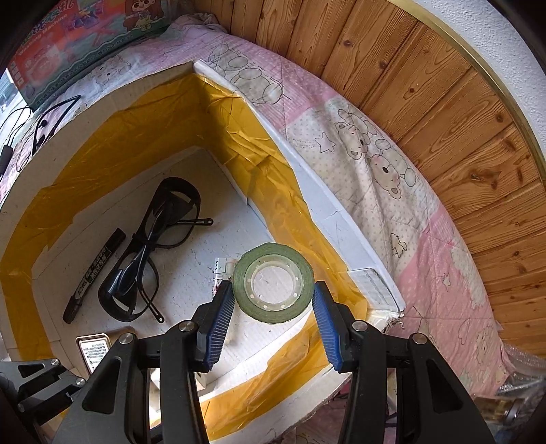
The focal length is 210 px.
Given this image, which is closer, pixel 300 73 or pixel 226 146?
pixel 226 146

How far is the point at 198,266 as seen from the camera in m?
0.184

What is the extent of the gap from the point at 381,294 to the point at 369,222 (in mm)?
156

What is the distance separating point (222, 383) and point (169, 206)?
168 mm

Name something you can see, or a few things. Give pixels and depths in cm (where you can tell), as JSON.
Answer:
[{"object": "green tape roll", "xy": [273, 287]}, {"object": "toy carton", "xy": [85, 41]}, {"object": "pink bear-print cloth", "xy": [392, 178], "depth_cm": 26.1}]

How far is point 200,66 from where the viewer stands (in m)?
0.111

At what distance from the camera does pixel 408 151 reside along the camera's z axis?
0.908 feet

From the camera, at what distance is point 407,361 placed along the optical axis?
0.057 metres

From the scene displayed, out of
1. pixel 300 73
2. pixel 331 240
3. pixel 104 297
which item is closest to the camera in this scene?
pixel 331 240

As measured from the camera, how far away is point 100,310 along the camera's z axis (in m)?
0.149

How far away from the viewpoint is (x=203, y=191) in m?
0.202

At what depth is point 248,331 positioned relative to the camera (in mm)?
177

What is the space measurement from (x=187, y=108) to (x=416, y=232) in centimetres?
31.0

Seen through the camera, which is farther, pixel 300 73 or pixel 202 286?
pixel 300 73

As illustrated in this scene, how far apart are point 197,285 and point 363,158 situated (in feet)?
0.839

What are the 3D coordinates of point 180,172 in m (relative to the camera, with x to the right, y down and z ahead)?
(-0.098, -0.063, 0.201)

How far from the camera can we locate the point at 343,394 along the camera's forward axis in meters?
0.171

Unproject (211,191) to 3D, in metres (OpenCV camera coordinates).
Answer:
(-0.061, -0.041, 0.204)
